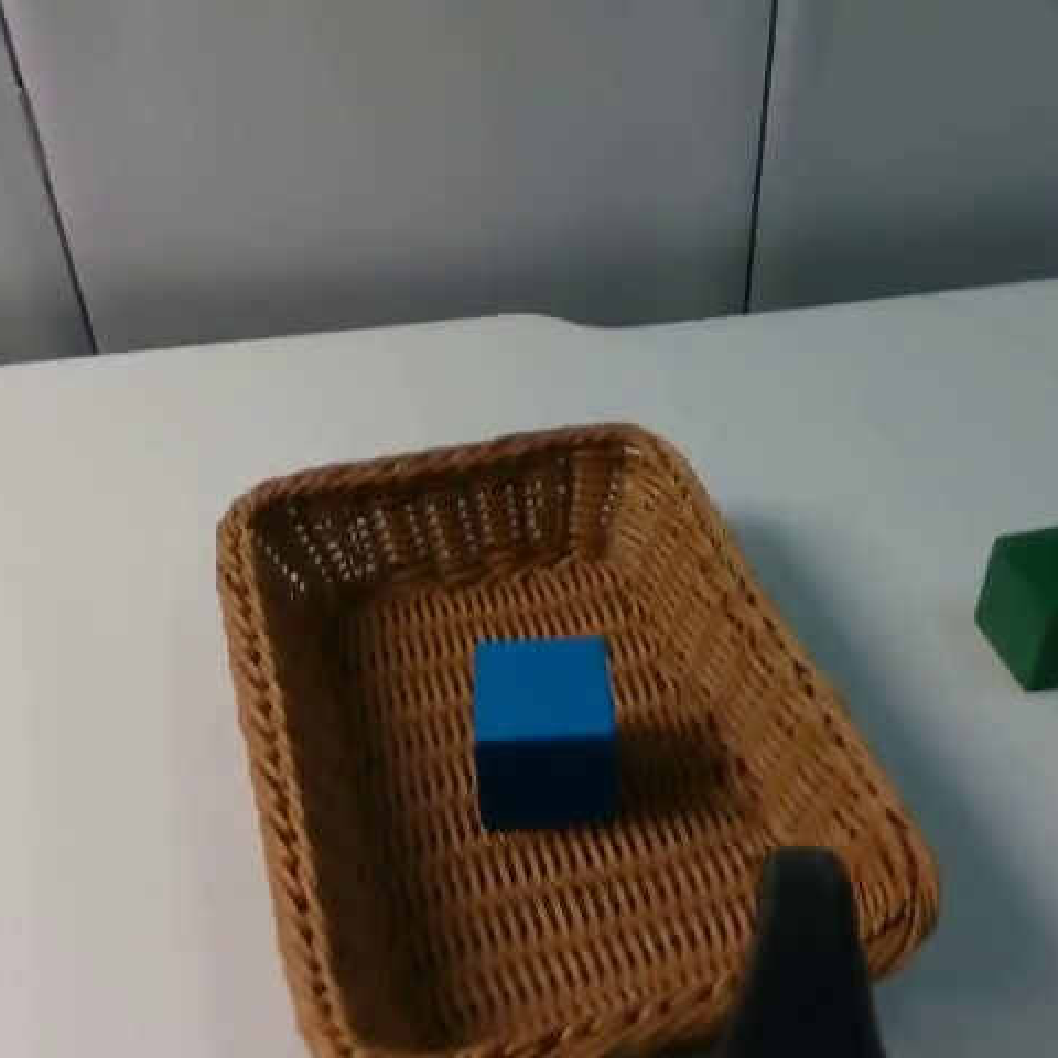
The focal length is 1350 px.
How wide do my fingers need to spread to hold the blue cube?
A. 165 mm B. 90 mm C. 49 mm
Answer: C.
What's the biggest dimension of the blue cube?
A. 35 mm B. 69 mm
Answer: B.
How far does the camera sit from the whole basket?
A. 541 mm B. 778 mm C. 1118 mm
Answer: A.
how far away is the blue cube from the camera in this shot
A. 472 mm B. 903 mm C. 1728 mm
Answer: A.
